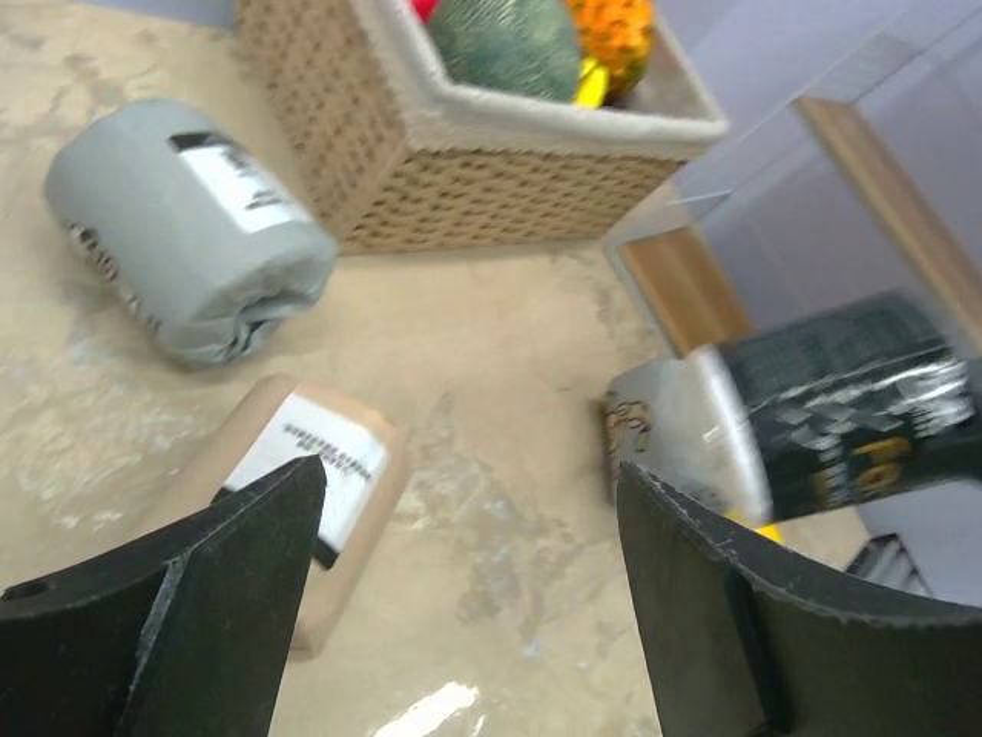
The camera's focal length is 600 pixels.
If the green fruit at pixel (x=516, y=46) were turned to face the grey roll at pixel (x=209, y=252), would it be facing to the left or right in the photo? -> Left.
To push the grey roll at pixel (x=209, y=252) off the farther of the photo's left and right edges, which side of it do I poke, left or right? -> Left.
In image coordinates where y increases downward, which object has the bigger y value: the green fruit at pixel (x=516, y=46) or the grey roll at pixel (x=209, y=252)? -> The grey roll.
